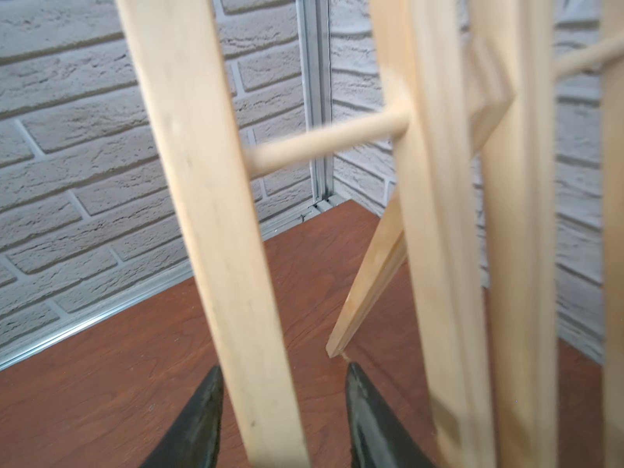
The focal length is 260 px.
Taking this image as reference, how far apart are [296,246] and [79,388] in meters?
0.308

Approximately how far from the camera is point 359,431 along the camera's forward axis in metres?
0.082

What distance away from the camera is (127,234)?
410 millimetres

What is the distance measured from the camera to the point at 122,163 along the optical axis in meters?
0.357

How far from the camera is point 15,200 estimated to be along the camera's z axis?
30.3cm

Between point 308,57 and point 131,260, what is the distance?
43.1 centimetres

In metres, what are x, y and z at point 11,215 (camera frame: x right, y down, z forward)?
(-0.397, -0.022, 0.308)

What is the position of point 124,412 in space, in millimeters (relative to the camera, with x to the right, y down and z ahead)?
(-193, 171, 255)

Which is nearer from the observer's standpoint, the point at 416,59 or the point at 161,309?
the point at 416,59

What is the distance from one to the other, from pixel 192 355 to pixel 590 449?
0.359 meters

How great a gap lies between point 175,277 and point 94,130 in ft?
0.775

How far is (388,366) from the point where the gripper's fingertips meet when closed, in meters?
0.213

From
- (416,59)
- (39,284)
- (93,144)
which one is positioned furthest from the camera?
(39,284)

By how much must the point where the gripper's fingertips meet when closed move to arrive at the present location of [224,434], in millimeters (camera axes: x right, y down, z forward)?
(-73, 125, 145)

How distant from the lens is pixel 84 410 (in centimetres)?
25.8

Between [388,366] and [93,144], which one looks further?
[93,144]

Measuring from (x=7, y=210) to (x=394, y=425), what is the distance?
0.484m

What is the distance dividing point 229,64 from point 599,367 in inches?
21.19

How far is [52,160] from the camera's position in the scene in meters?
0.308

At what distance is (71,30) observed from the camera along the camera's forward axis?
0.268 meters

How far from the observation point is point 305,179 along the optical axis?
519 mm

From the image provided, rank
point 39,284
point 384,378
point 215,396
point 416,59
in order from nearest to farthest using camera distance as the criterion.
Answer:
point 416,59, point 215,396, point 384,378, point 39,284

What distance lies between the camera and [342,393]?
260 mm

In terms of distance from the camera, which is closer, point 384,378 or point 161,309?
point 384,378

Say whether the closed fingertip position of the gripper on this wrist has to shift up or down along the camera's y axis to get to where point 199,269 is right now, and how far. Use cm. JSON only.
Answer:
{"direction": "up", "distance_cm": 4.3}

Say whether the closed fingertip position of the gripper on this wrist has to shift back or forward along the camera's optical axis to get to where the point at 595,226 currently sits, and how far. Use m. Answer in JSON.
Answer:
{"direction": "forward", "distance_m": 0.144}

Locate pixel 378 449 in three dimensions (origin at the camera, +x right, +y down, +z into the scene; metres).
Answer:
(0.016, 0.049, 0.067)
